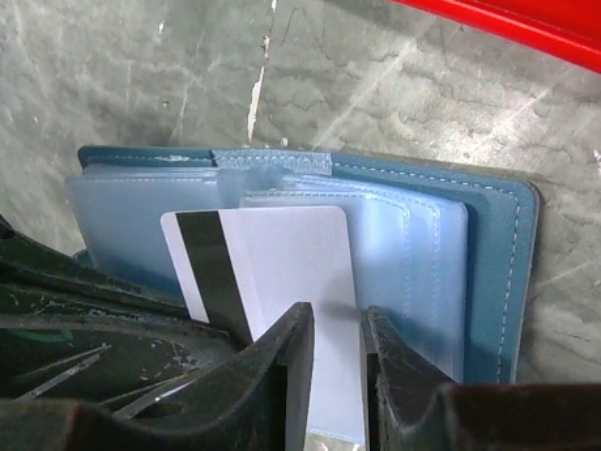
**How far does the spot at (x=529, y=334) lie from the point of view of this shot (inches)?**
4.7 in

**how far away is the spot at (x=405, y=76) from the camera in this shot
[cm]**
12.2 cm

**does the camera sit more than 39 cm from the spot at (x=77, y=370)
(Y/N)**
N

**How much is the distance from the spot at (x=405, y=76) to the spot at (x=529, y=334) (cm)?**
7.0 cm

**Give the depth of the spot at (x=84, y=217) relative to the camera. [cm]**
18.3 cm

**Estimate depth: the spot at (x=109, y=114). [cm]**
22.7 cm

